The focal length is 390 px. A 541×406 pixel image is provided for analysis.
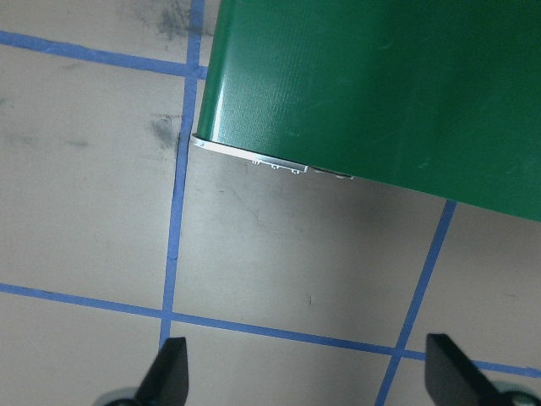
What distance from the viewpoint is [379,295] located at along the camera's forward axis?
380 mm

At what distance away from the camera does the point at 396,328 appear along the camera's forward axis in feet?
1.287

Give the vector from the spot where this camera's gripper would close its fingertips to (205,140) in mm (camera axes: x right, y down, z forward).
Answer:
(-57, -99, 100)

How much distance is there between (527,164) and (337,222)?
15.3 cm

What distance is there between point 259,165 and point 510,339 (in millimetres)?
311

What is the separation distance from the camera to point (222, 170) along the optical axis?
0.342 metres

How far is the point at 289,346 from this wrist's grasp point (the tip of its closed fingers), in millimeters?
257

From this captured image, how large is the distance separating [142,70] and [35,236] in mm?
188

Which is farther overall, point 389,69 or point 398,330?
point 398,330

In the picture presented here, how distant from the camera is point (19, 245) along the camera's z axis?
0.370 meters

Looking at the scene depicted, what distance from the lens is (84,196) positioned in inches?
13.87

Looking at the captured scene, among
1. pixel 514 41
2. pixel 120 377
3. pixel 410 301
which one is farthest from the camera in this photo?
pixel 120 377

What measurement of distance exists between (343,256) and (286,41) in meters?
0.204

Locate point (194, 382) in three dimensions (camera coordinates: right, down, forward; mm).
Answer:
(-85, 194, 419)

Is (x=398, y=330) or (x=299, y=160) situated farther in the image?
(x=398, y=330)

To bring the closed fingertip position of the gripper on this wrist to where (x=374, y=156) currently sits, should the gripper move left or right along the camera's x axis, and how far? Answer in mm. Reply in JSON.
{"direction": "right", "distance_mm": 56}

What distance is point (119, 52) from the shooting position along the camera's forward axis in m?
0.311

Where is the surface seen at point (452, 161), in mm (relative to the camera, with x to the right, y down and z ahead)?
(120, -27, 263)

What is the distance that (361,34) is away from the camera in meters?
0.241

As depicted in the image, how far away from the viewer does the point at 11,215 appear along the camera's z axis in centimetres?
36.0

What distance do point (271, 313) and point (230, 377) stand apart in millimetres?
92

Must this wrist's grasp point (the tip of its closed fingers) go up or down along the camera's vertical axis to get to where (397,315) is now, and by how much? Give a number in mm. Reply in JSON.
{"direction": "down", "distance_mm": 53}

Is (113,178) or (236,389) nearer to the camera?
(113,178)

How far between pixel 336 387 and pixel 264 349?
91mm

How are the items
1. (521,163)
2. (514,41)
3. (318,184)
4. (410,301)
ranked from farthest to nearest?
(410,301)
(318,184)
(521,163)
(514,41)

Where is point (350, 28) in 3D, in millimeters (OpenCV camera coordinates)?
(47, -107, 240)

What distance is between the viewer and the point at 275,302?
0.385 meters
